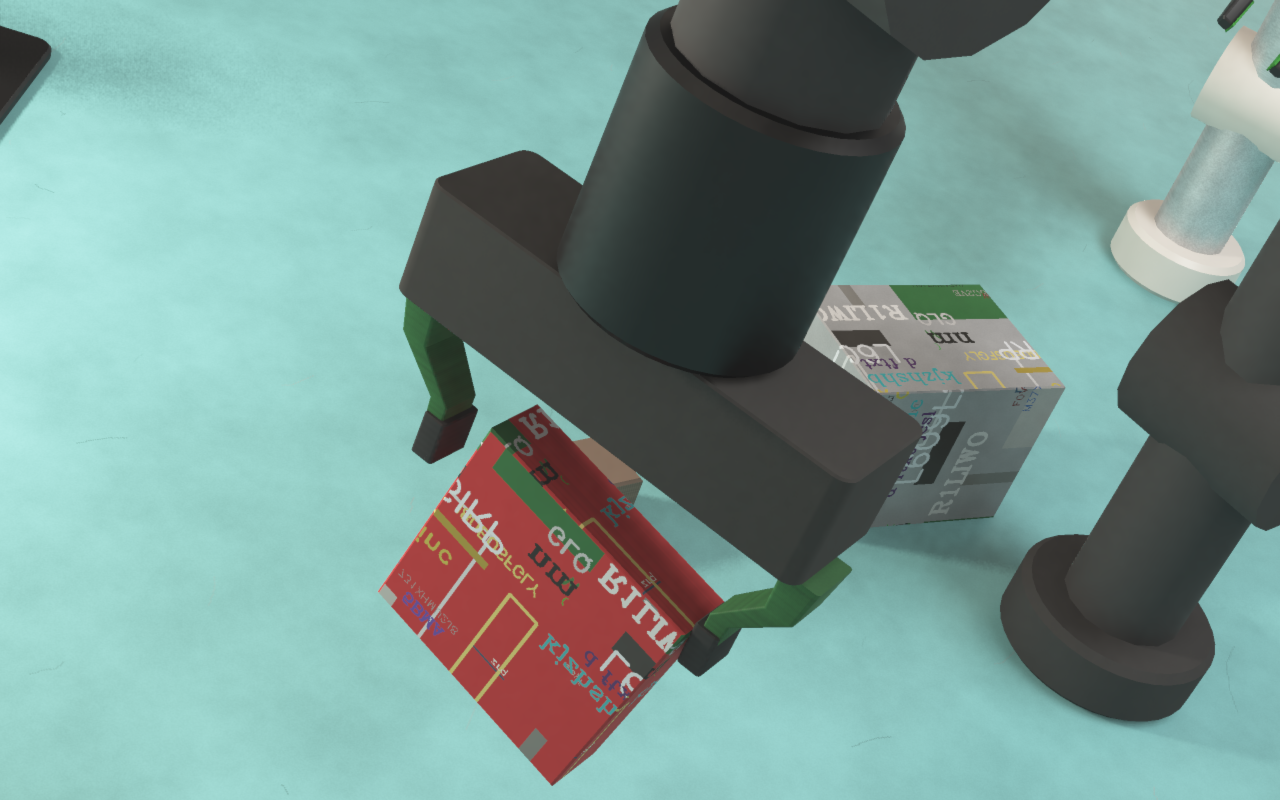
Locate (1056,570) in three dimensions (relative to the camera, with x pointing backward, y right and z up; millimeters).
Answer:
(-975, 215, -88)

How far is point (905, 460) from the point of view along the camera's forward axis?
21.06 inches

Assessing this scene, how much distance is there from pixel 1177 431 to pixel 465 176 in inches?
17.77

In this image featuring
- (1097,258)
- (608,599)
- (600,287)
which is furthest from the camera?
(1097,258)

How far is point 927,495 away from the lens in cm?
101.4

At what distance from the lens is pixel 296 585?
2.791 ft

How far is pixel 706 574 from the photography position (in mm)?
943

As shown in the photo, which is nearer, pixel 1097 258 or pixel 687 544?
pixel 687 544

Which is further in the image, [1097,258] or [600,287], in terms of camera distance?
[1097,258]

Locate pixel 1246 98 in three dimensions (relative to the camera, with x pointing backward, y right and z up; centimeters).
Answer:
(-124.5, 40.0, 19.9)

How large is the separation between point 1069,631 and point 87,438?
48.6 cm

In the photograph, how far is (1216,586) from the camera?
107.0 centimetres

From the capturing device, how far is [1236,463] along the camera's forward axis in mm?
858

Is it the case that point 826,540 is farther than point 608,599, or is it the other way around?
point 608,599

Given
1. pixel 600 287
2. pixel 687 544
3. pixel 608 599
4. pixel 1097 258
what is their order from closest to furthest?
pixel 600 287 < pixel 608 599 < pixel 687 544 < pixel 1097 258

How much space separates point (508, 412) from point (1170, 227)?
0.558 m

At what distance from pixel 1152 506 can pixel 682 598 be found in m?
0.409

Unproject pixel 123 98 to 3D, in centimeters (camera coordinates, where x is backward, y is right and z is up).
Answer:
(-111.9, -30.6, 17.9)

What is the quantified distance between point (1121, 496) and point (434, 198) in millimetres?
495

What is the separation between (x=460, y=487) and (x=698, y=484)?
0.328ft

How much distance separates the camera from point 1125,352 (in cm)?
124.7

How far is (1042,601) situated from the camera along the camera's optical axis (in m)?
0.951

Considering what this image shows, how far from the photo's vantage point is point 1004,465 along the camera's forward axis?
102.5 centimetres
